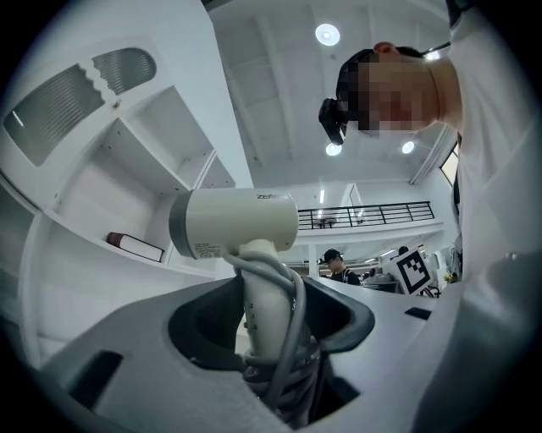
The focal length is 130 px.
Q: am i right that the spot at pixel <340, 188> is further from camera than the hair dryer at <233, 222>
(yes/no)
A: Yes.
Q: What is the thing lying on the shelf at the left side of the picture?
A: It looks like a book with a dark reddish cover, lying flat.
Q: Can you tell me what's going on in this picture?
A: A fisheye view shows a pale hair dryer with its cord wrapped around the handle, near white shelving, with a person leaning in at the upper right and a high-ceilinged room behind.
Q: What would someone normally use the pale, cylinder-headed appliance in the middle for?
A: Drying hair
